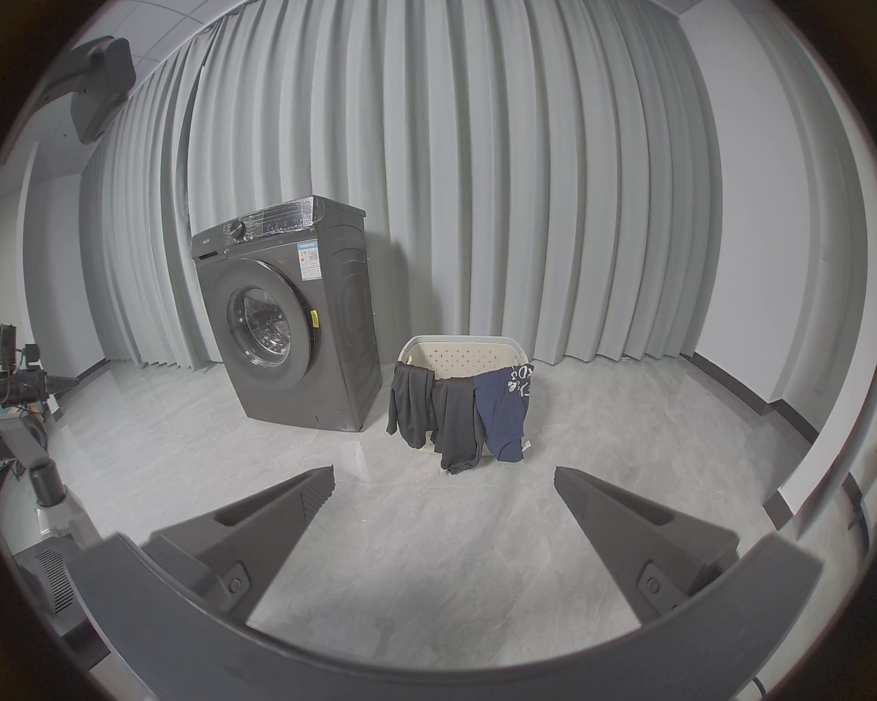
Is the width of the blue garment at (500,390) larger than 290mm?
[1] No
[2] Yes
1
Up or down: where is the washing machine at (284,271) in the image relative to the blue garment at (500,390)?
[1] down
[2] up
2
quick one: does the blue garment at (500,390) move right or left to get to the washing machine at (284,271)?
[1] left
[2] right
1
